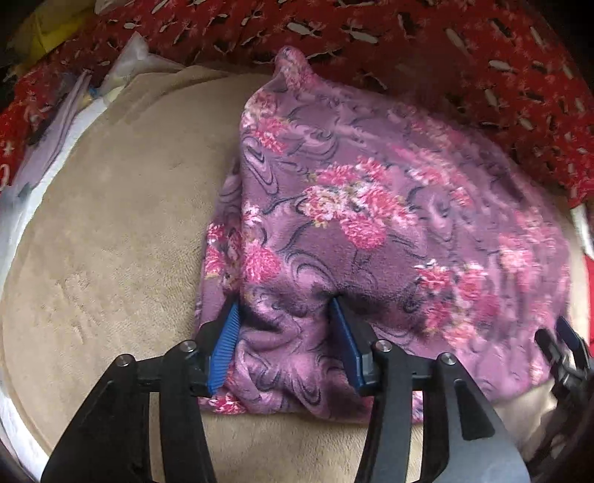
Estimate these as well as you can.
### The spot at column 174, row 279 or the spot at column 237, row 333, which one's closer?
Going with the spot at column 237, row 333.

### Measure the spot at column 444, row 272 to the spot at column 174, row 279, straight line.
Best guess: 18.4 centimetres.

### what depth is the spot at column 444, row 272 at
The depth is 12.0 centimetres.

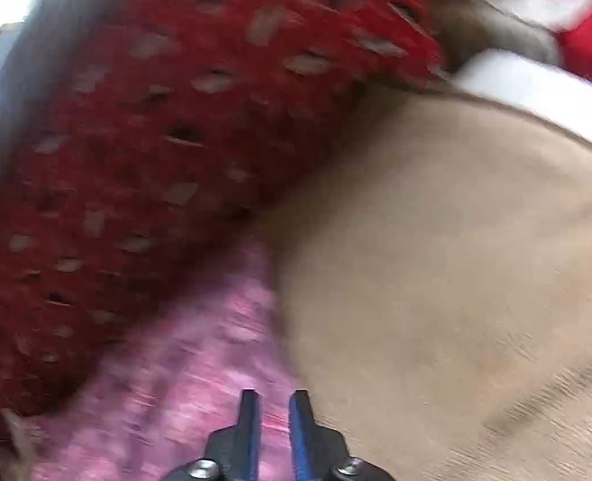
### The spot at column 387, row 158 or the spot at column 99, row 152, which one's closer?
Going with the spot at column 387, row 158.

### Measure the spot at column 99, row 152 to the spot at column 20, row 190, straight line.
Best guess: 12.5 centimetres.

### what depth is the spot at column 116, row 134 at
The depth is 33.3 centimetres.

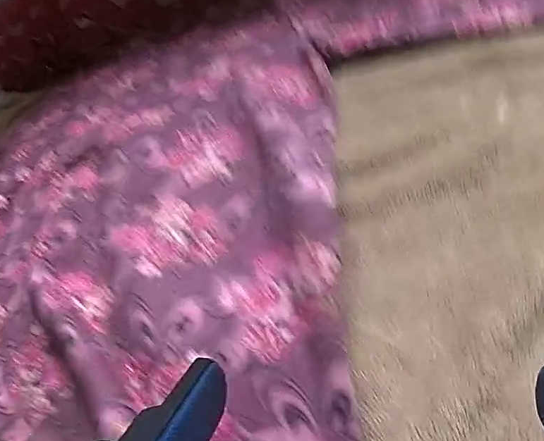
### The spot at column 325, row 57 or the spot at column 463, row 135, which one's closer?
Going with the spot at column 463, row 135.

### Measure the spot at column 410, row 129 to the spot at column 325, row 57, straight line.
Best guess: 11.5 centimetres.

### what depth is the spot at column 410, row 129 at
The depth is 25.2 centimetres.

